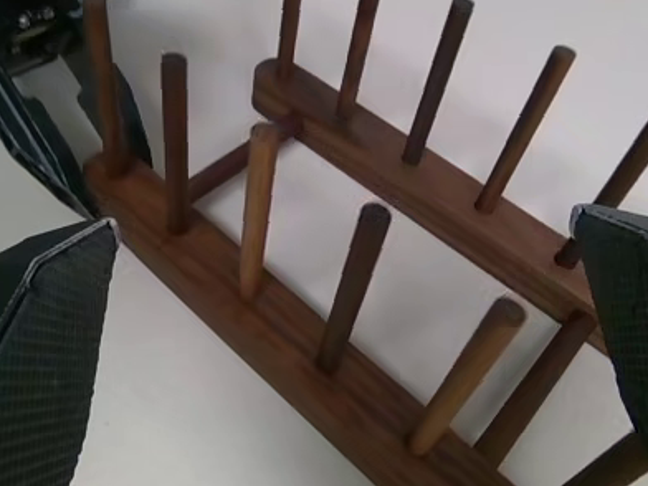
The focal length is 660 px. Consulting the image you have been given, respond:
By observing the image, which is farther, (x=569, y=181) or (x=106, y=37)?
(x=569, y=181)

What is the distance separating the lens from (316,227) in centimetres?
27.9

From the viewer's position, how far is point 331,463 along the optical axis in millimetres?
221

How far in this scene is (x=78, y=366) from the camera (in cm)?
8.4

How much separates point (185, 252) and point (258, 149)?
0.236 feet

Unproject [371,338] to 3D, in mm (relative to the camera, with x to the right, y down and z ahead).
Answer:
(17, 36, 251)

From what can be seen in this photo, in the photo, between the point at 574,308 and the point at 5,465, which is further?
the point at 574,308

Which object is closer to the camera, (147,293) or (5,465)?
(5,465)

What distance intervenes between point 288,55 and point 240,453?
17.3cm

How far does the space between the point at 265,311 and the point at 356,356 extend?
3.5cm

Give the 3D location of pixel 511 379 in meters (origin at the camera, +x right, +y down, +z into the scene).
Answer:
(0.068, 0.049, 0.246)

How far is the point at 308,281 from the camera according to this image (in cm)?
26.2

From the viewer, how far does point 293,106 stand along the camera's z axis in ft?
0.978

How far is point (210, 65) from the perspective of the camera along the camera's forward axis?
1.088 ft

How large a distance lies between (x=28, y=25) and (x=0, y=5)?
11 millimetres

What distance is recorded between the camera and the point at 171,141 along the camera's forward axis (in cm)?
22.8

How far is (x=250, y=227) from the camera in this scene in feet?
0.691

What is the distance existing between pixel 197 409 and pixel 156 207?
7.8 cm

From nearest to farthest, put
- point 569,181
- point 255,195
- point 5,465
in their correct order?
1. point 5,465
2. point 255,195
3. point 569,181

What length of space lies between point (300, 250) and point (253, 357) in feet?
0.187

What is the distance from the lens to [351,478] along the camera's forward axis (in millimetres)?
219

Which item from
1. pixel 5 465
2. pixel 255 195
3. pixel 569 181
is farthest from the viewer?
pixel 569 181

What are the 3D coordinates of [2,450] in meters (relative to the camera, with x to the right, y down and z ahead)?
(-0.032, 0.021, 0.064)
